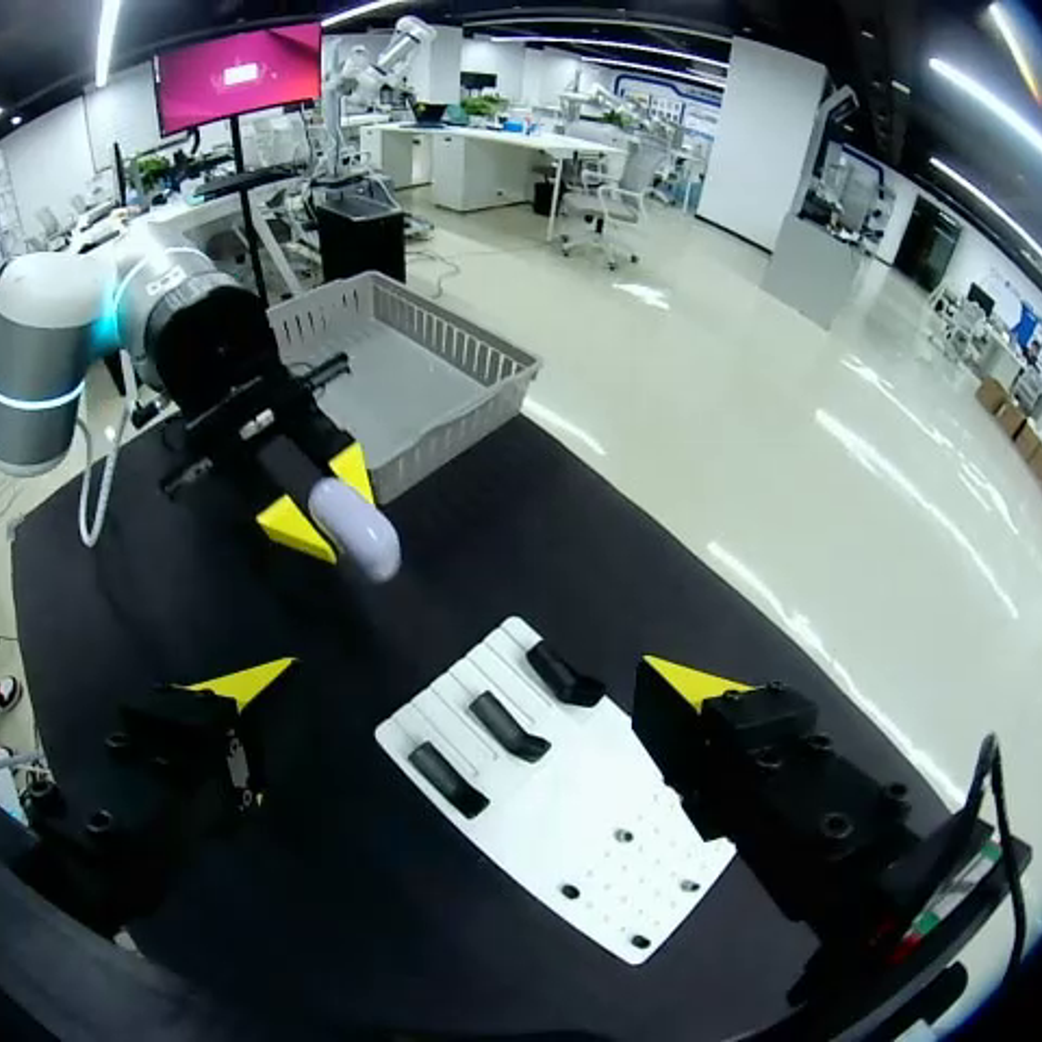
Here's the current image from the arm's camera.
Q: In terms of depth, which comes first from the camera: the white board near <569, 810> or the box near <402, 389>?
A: The white board
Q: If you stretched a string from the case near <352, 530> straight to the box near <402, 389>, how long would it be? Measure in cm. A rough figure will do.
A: 40 centimeters
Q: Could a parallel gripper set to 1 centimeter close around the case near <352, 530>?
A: No
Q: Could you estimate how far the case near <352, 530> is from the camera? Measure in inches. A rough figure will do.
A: 8 inches
